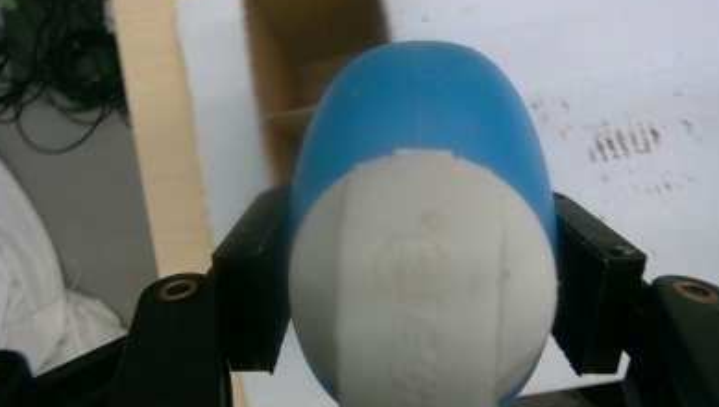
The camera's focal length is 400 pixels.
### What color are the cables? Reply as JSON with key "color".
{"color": "black"}

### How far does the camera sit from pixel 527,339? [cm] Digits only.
6.3

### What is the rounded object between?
The gripper's two black fingers

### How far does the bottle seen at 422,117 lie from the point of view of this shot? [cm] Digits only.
7.3

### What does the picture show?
A black gripper holds a blue and white rounded object above a white surface, with an open cardboard box behind it and black cables on the left.

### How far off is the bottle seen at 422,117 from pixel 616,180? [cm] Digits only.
41.5

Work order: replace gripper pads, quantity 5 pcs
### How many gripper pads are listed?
The work order lists 5 pcs of gripper pads.

